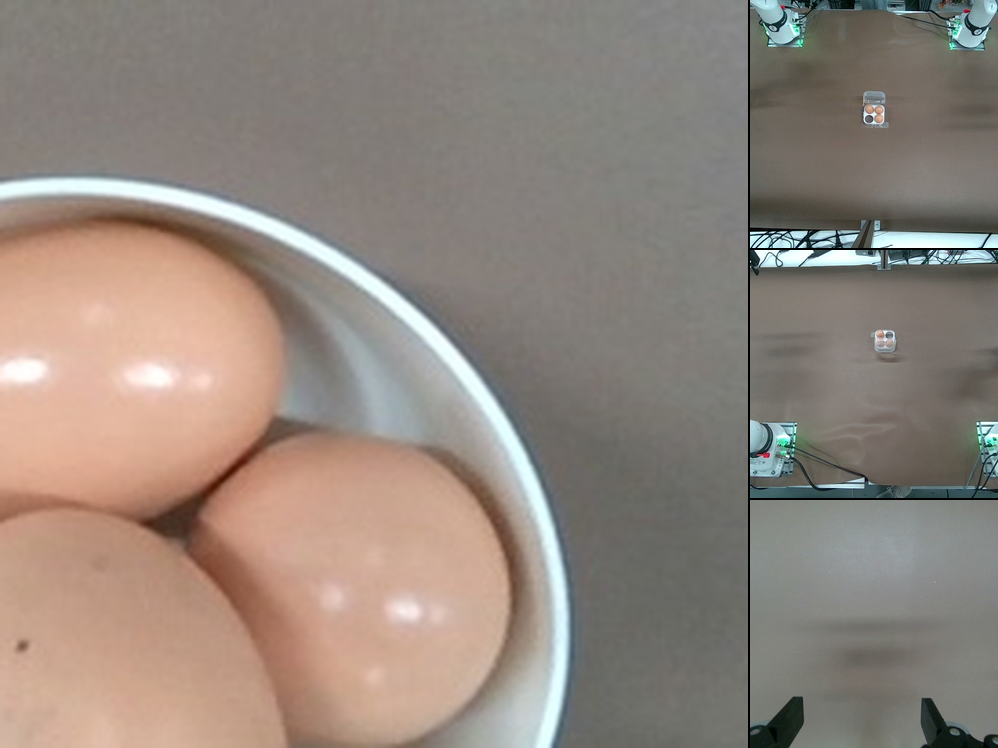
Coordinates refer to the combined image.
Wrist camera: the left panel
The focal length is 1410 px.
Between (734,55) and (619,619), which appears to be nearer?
(734,55)

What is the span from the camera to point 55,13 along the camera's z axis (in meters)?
0.200

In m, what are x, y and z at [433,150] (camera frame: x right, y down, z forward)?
(0.008, -0.033, 0.208)

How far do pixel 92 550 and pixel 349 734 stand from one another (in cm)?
4.3

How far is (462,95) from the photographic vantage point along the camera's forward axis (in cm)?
20.6

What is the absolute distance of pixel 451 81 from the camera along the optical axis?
0.206 meters

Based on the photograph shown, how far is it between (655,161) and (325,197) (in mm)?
48

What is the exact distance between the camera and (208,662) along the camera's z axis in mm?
151

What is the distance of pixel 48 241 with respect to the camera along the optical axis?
0.174 metres

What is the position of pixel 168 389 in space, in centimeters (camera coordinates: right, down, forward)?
(-2.6, 0.2, 17.4)

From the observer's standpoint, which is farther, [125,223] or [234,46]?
[234,46]

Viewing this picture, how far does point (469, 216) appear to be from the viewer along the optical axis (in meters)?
0.211

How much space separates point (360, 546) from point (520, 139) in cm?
6.9

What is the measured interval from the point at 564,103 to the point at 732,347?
0.147 feet

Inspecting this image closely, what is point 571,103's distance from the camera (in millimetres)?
208

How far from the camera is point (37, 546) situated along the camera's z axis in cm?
15.7

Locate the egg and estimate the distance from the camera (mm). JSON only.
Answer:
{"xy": [88, 745], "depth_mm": 141}
